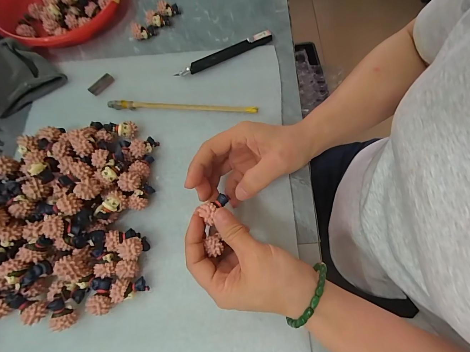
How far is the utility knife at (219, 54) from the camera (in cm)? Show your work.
Opposite edges: (174, 76), (272, 35)
Real size across the line of sight ≈ 14.2 cm
Size in pixels = √((272 - 174)² + (76 - 35)²) = 106 px
Focal length ≈ 270 px
Distance = focal length · real size / size in pixels = 270 · 14.2 / 106 = 36.2 cm
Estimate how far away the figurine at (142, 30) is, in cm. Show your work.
Opposite edges: (131, 31), (156, 34)
Real size across the line of sight ≈ 3.6 cm
Size in pixels = √((156 - 131)² + (34 - 31)²) = 25 px
Distance = focal length · real size / size in pixels = 270 · 3.6 / 25 = 38.9 cm
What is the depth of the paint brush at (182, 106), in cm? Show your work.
Opposite edges: (107, 105), (258, 108)
Real size across the line of sight ≈ 18.6 cm
Size in pixels = √((258 - 107)² + (108 - 105)²) = 151 px
Distance = focal length · real size / size in pixels = 270 · 18.6 / 151 = 33.3 cm
